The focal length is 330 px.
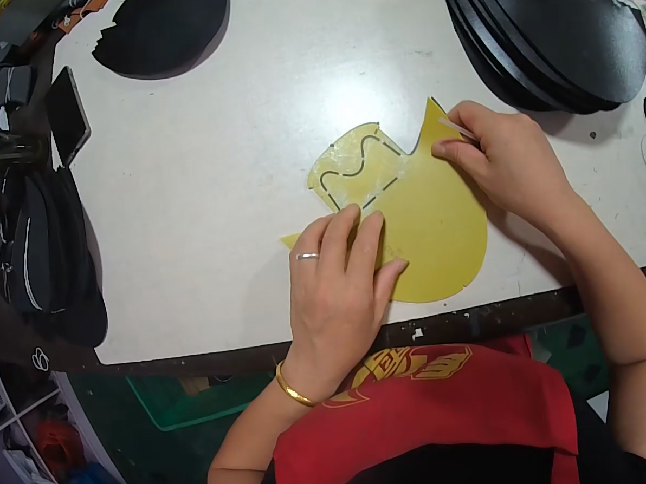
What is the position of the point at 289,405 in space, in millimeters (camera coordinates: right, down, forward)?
(-32, 150, 279)

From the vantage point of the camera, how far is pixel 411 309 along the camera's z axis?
1.022 feet

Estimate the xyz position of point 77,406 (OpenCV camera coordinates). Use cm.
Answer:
(-142.9, 87.1, 132.9)

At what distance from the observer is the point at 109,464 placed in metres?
1.302

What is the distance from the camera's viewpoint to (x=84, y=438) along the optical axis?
1.270m

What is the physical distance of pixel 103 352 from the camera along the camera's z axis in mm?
402

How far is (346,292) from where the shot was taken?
0.840 ft

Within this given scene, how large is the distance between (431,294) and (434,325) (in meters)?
0.037

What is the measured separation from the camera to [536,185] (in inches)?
8.09

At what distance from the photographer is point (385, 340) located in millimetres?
325

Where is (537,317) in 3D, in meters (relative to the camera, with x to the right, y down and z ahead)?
(0.225, 0.073, 0.289)

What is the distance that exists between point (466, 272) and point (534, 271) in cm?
7.4

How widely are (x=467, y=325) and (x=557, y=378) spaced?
13.5 cm

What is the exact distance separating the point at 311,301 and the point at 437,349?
0.116 metres

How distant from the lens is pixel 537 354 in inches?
15.25

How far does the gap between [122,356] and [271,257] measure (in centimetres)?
28.2

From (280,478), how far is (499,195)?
26.6 cm

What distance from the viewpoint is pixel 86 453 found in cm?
125.4
